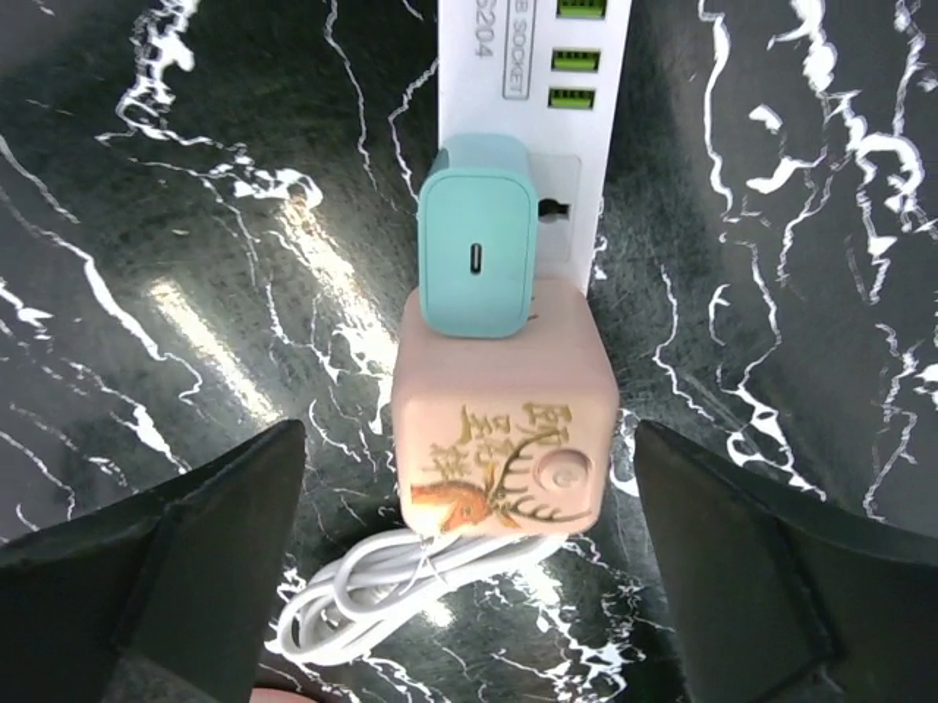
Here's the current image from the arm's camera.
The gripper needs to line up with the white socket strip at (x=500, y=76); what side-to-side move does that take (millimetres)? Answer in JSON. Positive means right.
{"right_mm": 9}
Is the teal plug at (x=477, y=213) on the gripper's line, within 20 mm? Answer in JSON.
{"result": false}
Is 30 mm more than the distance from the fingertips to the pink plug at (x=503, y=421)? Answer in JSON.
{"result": true}
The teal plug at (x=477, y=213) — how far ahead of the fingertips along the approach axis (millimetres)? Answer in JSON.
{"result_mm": 28}
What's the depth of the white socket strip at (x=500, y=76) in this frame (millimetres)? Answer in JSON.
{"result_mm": 152}
